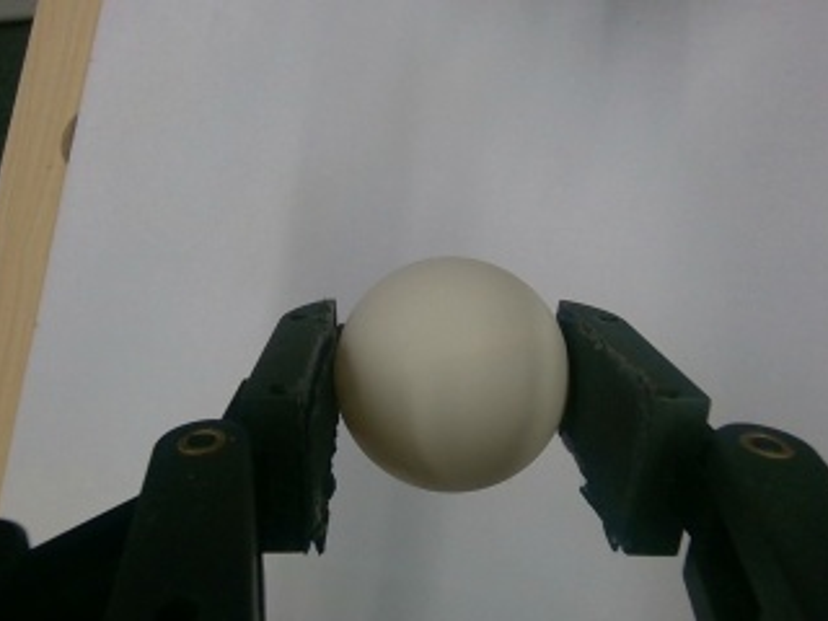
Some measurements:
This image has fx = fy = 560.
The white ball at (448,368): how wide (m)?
0.034
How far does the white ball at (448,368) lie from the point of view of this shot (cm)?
7.7
